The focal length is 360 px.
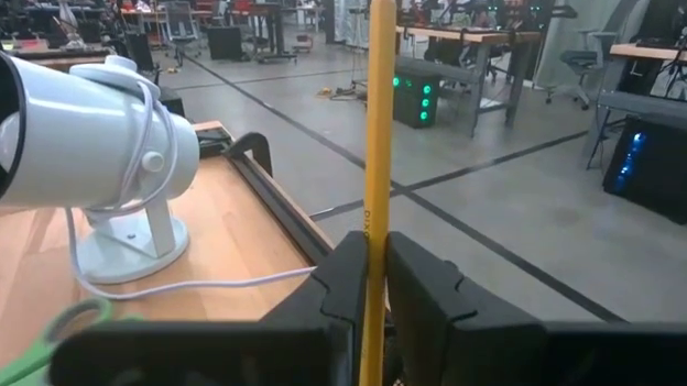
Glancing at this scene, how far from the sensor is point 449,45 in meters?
3.103

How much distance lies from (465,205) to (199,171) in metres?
1.732

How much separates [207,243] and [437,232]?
5.040ft

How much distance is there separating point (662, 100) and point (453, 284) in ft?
8.682

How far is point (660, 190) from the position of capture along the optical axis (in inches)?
74.95

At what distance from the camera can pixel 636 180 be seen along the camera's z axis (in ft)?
6.563

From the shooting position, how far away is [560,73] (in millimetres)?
3809

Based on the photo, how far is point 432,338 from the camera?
6.9 cm

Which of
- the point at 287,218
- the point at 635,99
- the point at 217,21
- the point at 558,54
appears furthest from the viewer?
the point at 217,21

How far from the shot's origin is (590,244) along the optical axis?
168.1 cm

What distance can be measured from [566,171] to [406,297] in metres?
2.746

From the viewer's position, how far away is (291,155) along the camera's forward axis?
8.562ft

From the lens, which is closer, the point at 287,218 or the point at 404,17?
the point at 287,218

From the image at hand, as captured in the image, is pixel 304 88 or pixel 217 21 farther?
pixel 217 21

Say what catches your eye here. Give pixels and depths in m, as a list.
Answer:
- upright yellow pencil (377, 161): 0.099 m

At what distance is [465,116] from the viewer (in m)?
3.339

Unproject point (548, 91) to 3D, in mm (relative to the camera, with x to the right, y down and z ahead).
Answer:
(2214, -1091, 3801)

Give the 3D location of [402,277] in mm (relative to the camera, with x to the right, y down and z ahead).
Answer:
(14, 20, 85)
